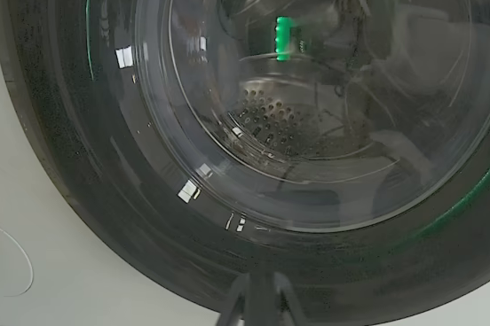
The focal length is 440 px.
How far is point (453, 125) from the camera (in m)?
0.336
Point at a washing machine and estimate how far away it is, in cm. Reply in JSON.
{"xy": [350, 94], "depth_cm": 35.5}
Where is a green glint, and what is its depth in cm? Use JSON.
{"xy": [283, 30], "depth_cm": 34.0}
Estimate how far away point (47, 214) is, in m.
0.429
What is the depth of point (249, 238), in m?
0.381
